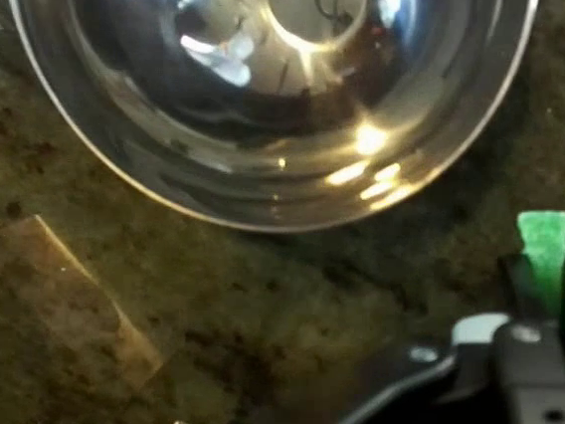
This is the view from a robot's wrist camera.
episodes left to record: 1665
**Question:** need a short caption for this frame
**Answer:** Shiny bowl on a mottled counter

**Question:** Looking at this photo, what's the depth of the surface at <162, 323>? Report lengths in mm.
**Answer:** 263 millimeters

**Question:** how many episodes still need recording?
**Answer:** 1665 episodes

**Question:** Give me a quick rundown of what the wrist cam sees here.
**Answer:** A shiny, clear-looking round bowl sits at the top of the view on a mottled brown and dark surface, with bright light glinting off it. A thin see-through piece lies at the lower left. Dark gripper parts and something green show at the lower right.

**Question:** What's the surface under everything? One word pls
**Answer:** Countertop

